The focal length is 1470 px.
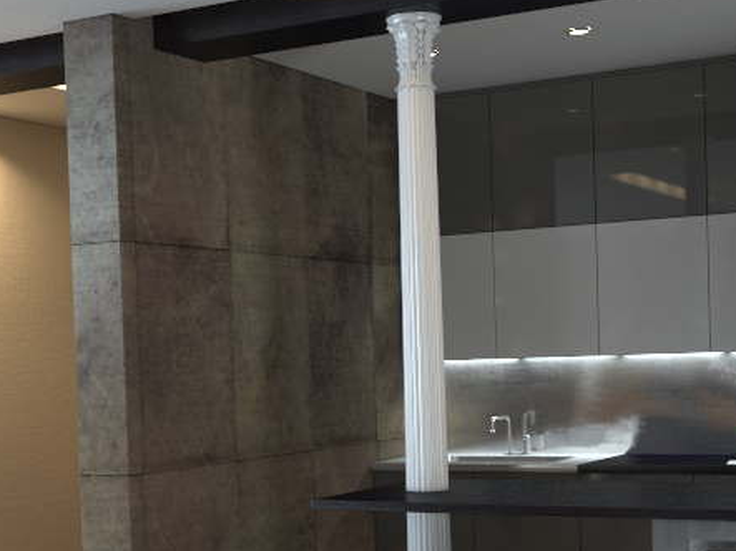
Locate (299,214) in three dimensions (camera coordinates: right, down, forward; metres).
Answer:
(-0.35, -0.31, 7.67)

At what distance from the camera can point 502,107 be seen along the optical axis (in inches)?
331

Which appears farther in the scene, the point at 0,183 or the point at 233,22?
the point at 0,183

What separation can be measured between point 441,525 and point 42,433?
142 inches

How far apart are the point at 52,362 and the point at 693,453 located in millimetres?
3845

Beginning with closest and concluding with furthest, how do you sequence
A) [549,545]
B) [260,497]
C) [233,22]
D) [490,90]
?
[233,22] < [260,497] < [549,545] < [490,90]

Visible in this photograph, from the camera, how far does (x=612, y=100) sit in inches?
320

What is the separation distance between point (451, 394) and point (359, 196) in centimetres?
141

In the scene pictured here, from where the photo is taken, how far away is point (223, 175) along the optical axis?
23.1 ft

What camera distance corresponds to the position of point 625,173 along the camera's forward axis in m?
8.07

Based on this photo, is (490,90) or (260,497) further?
(490,90)

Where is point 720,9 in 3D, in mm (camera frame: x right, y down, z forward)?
(1559, -1174, 6795)

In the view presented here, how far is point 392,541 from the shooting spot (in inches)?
321

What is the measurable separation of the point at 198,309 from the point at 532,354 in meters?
2.27

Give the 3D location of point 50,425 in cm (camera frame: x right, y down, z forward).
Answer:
(-195, 92, 892)

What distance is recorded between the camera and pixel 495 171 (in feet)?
27.6

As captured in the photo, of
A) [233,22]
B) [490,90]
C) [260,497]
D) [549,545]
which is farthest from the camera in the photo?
[490,90]

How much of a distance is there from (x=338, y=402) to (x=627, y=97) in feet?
7.37

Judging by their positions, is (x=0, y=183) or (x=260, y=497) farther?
(x=0, y=183)

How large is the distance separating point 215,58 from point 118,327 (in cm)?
140

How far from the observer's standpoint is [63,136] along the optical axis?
923 centimetres

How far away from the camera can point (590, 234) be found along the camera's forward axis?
26.7ft

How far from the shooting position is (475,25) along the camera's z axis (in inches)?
272
